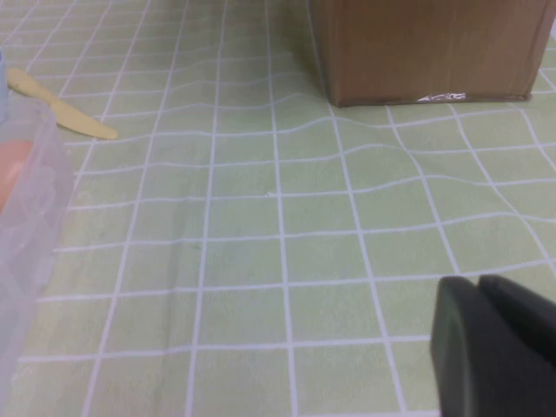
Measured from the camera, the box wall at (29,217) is 283 mm away.
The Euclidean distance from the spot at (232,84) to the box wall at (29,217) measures 239 mm.
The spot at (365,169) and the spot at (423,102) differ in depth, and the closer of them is the spot at (365,169).
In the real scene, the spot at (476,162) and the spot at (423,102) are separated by 87 mm, point to point.
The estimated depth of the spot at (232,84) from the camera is 468 mm.
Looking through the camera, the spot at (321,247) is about 312 mm away.
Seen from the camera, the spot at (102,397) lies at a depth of 248 mm.
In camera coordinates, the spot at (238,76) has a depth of 479 mm.
